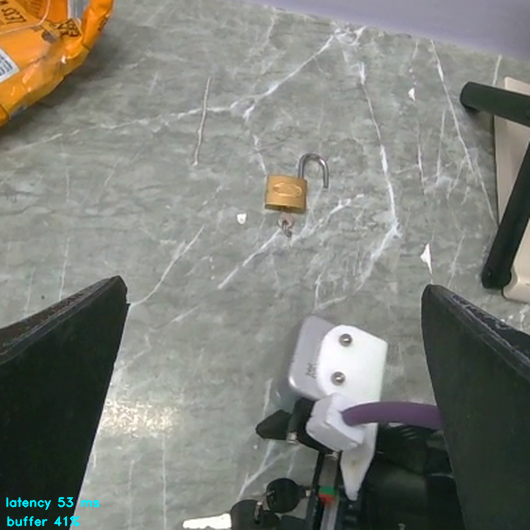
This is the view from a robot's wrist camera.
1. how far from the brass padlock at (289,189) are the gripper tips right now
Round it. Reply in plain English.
33 cm from the fingertips.
